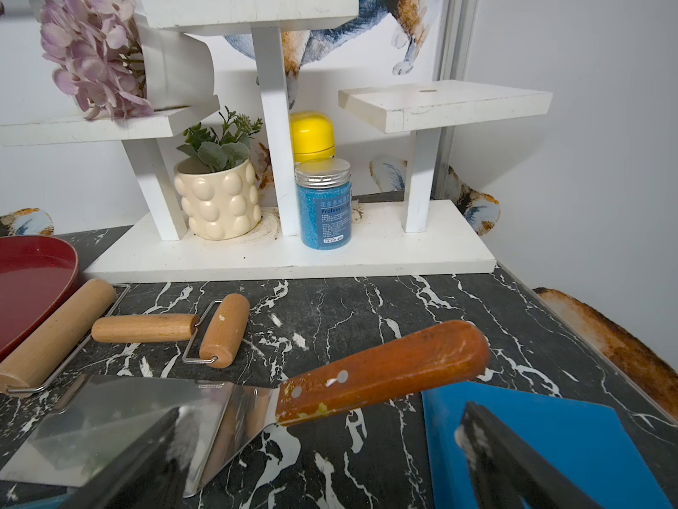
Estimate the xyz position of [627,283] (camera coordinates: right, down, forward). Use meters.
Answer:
(0.261, 0.025, 0.268)

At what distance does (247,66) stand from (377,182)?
0.28 metres

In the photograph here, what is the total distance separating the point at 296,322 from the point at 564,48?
0.39 metres

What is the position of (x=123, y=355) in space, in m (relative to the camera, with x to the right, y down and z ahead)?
(-0.197, 0.086, 0.252)

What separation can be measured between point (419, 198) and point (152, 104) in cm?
28.6

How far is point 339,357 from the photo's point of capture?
24.4 cm

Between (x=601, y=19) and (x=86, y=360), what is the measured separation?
0.56 meters

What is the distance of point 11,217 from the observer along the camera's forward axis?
439 millimetres

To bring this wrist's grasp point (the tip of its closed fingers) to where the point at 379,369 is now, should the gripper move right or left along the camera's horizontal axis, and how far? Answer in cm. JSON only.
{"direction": "right", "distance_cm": 2.3}

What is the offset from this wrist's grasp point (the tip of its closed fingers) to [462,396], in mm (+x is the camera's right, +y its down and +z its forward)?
(87, 39, 103)

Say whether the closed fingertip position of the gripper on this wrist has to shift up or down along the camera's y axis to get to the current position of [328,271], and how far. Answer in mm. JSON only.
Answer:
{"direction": "up", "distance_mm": 33}

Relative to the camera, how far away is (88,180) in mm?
437

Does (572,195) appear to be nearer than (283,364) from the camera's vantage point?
No

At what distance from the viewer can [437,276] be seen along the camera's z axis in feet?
1.07

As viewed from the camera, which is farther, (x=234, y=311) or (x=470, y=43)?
(x=470, y=43)

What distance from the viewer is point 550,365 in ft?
0.77

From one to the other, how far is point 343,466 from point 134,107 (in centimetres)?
30.6

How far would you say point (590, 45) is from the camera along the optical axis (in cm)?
29.0

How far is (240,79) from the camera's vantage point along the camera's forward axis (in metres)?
0.42

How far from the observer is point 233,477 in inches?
6.85

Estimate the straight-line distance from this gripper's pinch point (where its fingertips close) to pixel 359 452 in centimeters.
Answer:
11.4

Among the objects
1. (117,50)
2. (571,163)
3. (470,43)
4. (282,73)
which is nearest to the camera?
(117,50)

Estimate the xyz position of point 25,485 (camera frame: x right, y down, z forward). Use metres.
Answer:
(-0.198, 0.136, 0.170)

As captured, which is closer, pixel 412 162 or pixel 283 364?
pixel 283 364

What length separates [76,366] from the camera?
0.802ft

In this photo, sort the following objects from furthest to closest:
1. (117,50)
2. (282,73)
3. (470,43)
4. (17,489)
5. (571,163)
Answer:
1. (470,43)
2. (571,163)
3. (282,73)
4. (117,50)
5. (17,489)

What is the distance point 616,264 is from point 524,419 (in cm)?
18.9
